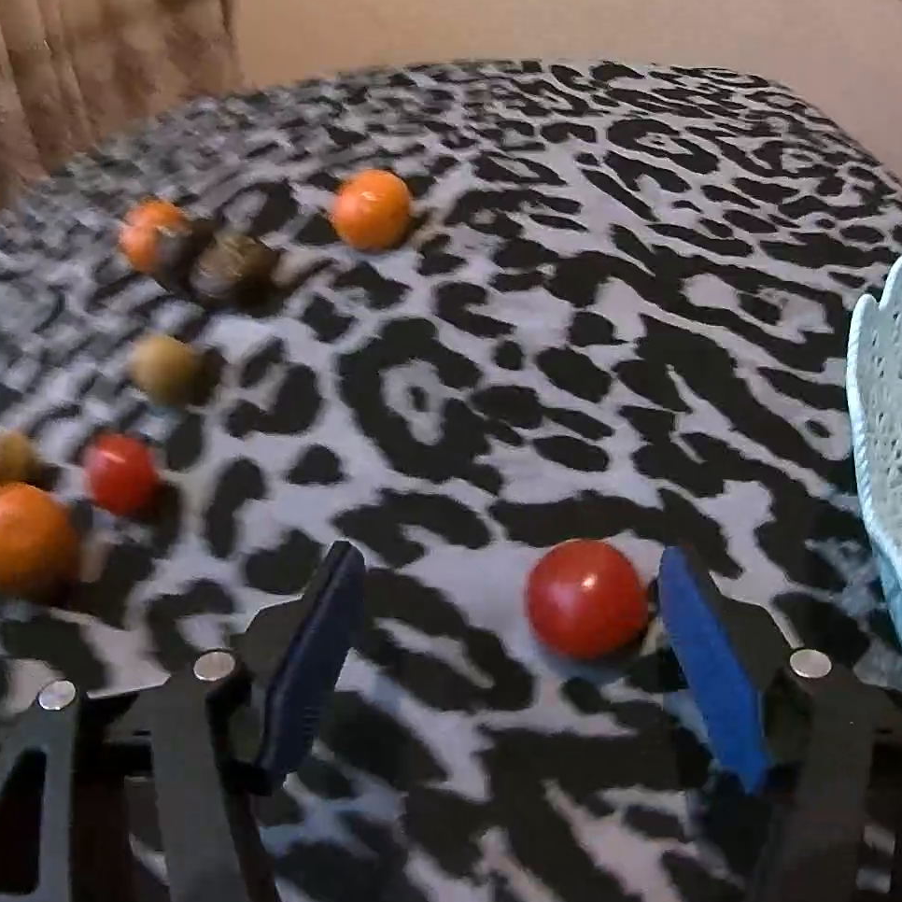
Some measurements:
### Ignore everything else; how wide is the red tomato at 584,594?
1.1 in

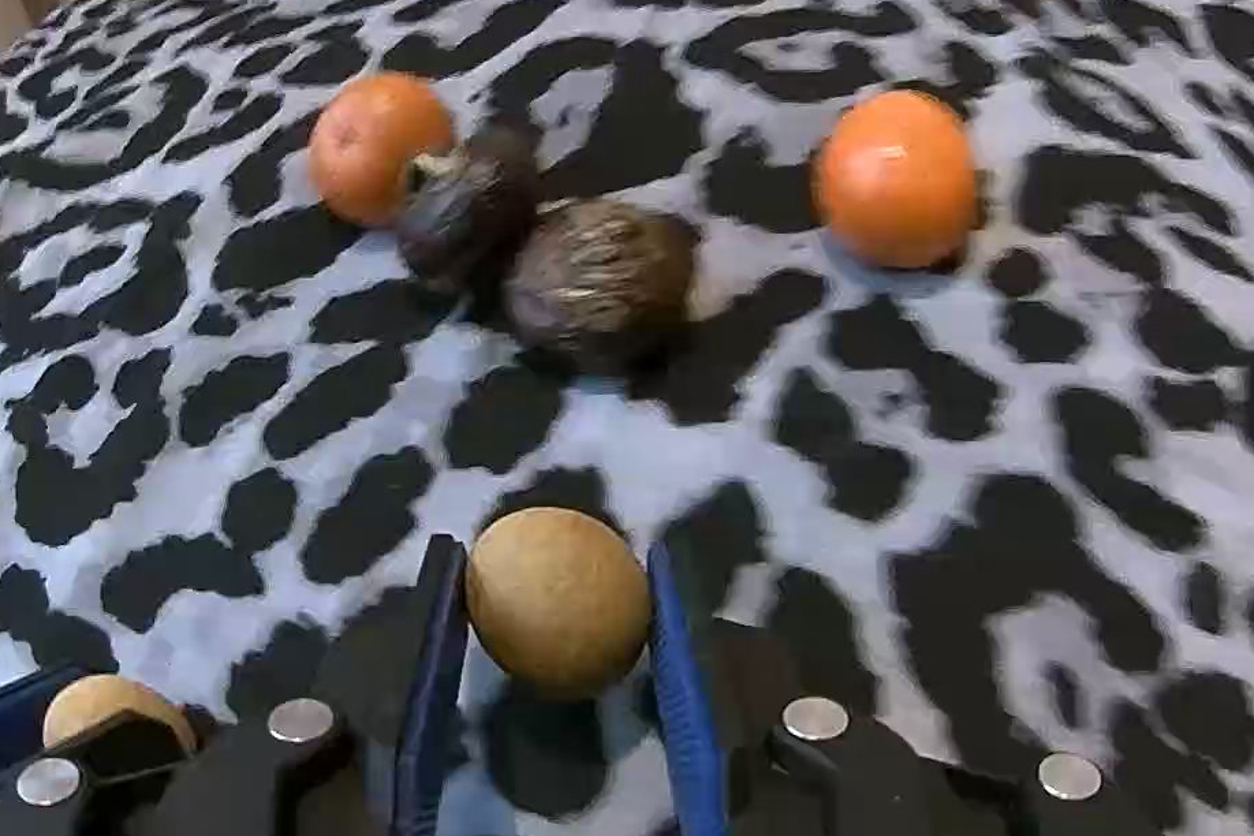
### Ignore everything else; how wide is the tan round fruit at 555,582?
1.1 in

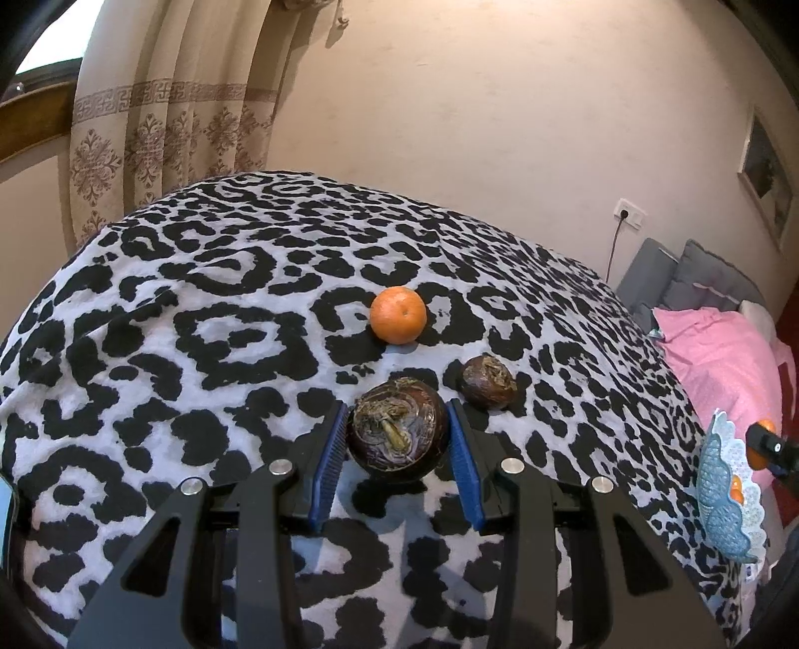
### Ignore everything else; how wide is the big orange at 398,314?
1.5 in

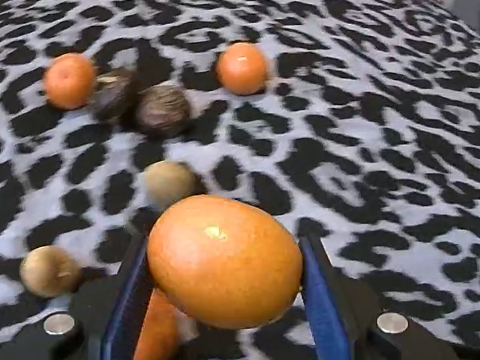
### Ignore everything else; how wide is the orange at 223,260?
1.7 in

